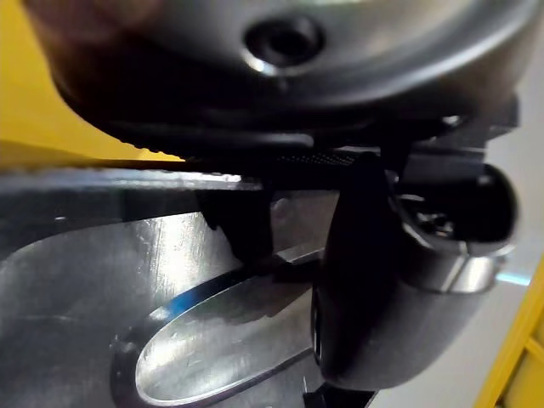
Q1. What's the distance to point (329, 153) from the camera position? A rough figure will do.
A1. About 7 centimetres.

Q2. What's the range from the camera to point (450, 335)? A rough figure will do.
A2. About 6 centimetres.

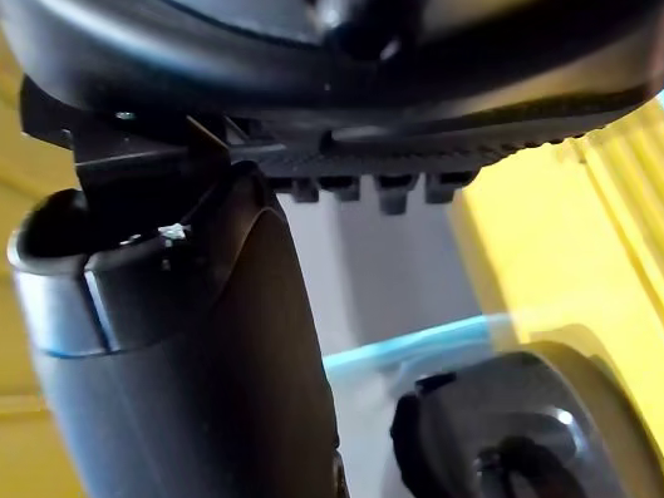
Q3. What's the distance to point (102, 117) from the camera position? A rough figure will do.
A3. About 6 centimetres.

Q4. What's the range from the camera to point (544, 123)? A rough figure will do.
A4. About 7 centimetres.

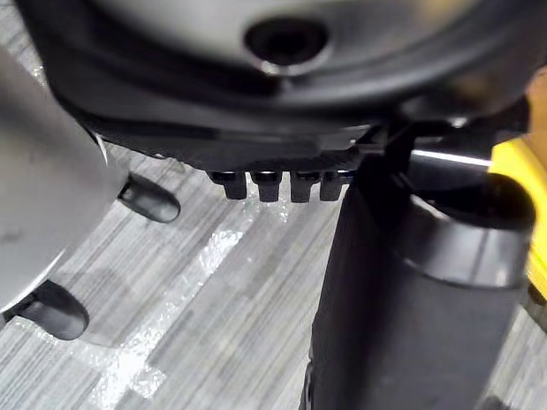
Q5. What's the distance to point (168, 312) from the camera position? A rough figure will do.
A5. About 59 centimetres.

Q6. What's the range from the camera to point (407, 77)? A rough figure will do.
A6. About 4 centimetres.

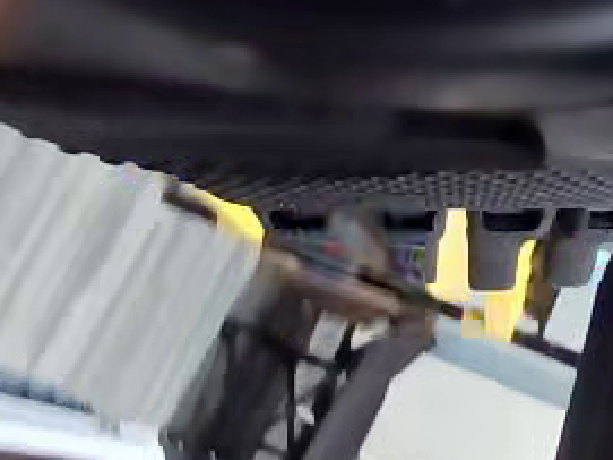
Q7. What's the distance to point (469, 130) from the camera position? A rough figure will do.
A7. About 6 centimetres.

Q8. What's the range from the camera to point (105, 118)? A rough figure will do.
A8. About 7 centimetres.

